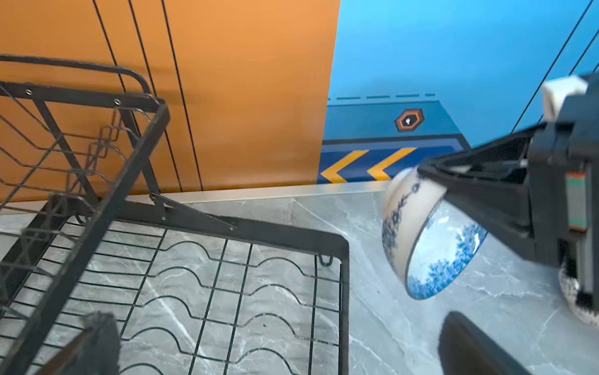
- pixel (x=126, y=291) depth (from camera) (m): 0.42
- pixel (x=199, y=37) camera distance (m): 0.37
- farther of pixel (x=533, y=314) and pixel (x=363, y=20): pixel (x=533, y=314)
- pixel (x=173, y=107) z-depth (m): 0.44
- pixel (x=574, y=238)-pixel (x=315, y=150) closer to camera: pixel (x=574, y=238)
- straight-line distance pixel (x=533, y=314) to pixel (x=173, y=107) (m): 0.54
